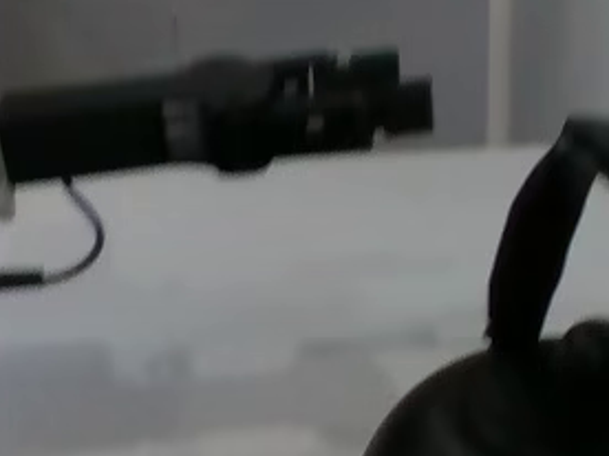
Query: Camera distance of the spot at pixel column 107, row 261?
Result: 63.9 centimetres
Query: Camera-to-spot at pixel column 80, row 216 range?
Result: 68.9 centimetres
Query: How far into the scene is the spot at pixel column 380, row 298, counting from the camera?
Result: 58.7 centimetres
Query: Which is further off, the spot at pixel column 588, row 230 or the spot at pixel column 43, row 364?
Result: The spot at pixel column 588, row 230
